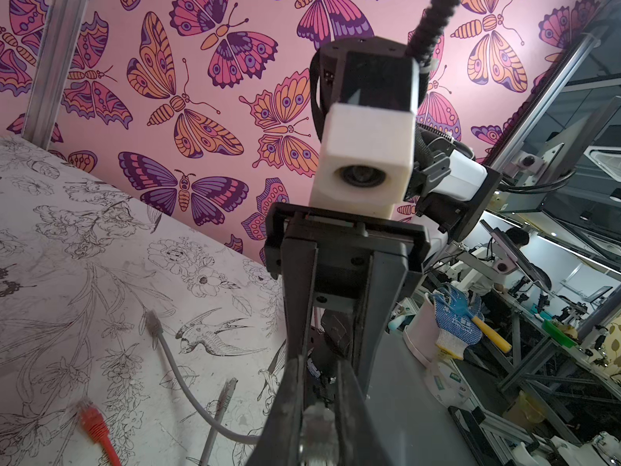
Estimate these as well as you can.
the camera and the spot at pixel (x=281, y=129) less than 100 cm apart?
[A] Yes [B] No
A
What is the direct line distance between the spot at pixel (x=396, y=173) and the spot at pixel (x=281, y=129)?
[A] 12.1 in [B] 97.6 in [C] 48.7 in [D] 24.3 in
D
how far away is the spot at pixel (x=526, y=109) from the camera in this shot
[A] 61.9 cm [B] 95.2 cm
A
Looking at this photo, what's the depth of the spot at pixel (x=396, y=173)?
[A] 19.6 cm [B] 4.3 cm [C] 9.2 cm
C
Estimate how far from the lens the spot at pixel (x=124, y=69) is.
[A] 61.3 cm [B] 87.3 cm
A
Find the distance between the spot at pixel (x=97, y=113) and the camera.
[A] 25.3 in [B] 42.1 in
A
